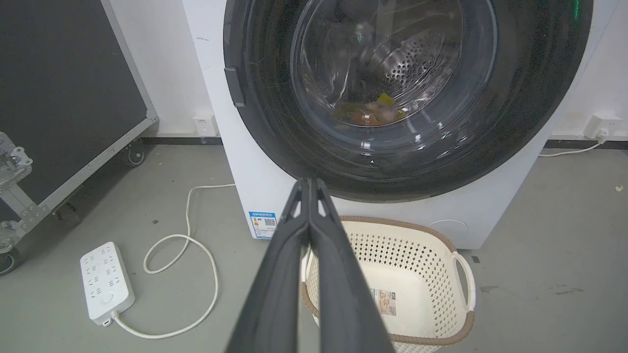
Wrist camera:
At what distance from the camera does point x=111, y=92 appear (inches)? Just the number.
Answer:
34.8
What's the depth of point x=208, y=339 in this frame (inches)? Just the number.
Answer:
20.5
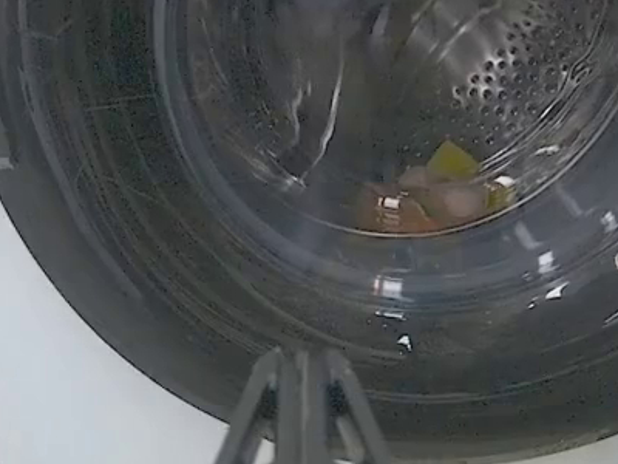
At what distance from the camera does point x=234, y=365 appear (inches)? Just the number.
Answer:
18.1
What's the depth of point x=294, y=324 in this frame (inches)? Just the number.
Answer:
18.4
